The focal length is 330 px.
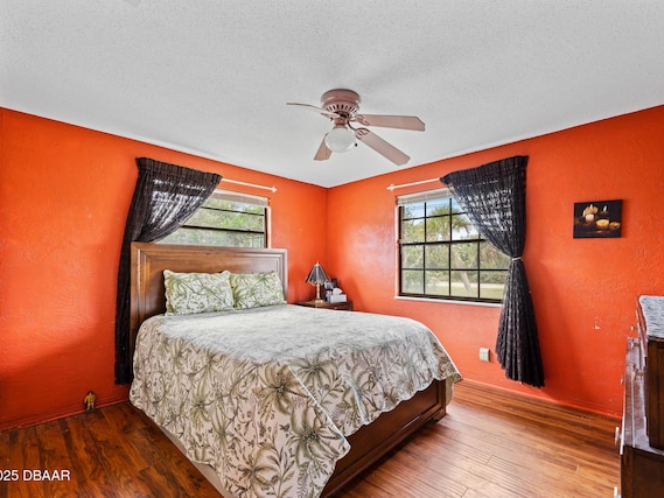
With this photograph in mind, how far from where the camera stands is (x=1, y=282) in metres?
2.53

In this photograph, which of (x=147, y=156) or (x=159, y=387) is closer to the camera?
(x=159, y=387)

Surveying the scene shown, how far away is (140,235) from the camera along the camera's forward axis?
3.12 meters

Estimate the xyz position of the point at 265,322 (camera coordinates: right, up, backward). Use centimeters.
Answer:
(-51, -57, -262)

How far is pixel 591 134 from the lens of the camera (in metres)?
2.61

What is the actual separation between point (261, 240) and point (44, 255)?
6.65 ft

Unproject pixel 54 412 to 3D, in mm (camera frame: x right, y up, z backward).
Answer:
(-2160, -1277, -2719)

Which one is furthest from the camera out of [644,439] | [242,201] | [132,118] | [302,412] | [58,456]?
[242,201]

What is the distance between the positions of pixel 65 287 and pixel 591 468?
391 centimetres

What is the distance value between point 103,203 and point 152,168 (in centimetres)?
51

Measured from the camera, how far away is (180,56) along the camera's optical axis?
187cm

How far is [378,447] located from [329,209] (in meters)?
3.42

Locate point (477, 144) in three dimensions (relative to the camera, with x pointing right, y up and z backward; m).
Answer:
(1.40, 1.00, -3.11)

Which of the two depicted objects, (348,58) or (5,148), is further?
(5,148)

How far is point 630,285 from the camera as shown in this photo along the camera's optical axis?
2.42 m

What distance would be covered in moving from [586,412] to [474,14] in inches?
117

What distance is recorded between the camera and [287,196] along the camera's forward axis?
14.5 ft

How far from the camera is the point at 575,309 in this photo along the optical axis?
2678 millimetres

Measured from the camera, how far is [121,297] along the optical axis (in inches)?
118

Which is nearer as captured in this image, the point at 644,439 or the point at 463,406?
the point at 644,439

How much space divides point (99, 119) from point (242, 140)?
1078 mm

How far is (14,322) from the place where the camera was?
258 centimetres

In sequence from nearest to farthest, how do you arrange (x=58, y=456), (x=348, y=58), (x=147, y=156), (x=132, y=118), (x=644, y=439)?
(x=644, y=439)
(x=348, y=58)
(x=58, y=456)
(x=132, y=118)
(x=147, y=156)
